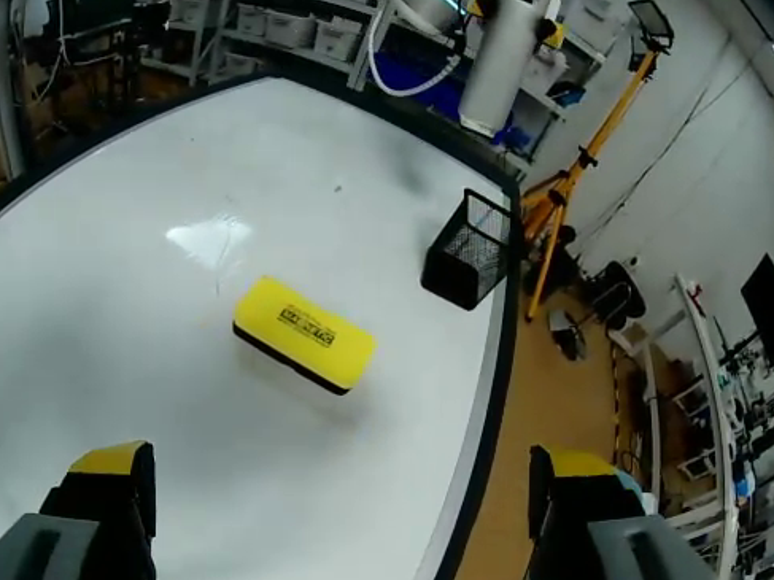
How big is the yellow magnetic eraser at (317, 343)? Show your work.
True size ≈ 10.8 cm
Opposite edges: (242, 300), (363, 370)
Size in pixels = √((363 - 242)² + (370 - 300)²) = 140 px
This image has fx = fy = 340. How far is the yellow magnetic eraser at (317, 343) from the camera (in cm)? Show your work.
Depth = focal length × true size / size in pixels = 340 × 10.8 / 140 = 26.2 cm
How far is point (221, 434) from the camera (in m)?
0.215
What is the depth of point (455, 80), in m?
1.524
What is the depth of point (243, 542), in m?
0.175
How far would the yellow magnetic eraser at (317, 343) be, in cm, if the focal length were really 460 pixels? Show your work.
Depth = focal length × true size / size in pixels = 460 × 10.8 / 140 = 35.5 cm
